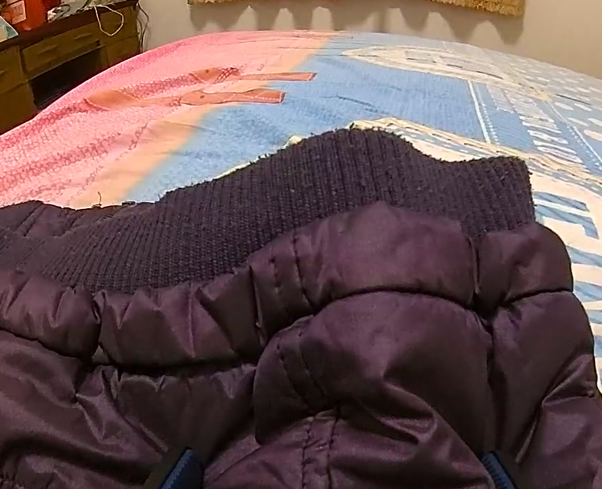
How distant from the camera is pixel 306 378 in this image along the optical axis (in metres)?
0.095

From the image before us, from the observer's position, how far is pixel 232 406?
0.347 feet

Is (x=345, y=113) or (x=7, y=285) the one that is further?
(x=345, y=113)

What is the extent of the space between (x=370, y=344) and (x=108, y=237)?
10.6cm

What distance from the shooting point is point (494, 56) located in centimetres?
84.0

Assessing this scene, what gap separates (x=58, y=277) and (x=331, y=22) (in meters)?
1.939

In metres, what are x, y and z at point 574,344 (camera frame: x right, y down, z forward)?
(0.077, 0.025, 0.097)

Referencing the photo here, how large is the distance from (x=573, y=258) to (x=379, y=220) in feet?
0.541

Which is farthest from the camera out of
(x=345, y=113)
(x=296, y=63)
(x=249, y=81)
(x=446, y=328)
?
(x=296, y=63)

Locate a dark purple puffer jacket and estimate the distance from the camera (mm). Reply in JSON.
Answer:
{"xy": [335, 352], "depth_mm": 91}

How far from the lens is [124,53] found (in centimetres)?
184.5

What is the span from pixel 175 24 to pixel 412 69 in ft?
5.875

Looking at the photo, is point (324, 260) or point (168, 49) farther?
point (168, 49)

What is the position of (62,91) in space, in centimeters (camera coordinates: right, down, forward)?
(-110.4, -78.1, 165.1)

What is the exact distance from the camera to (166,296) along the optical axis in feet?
0.391

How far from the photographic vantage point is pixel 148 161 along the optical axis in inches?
13.26

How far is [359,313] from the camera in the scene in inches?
3.75

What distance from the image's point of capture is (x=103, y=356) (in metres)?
0.115
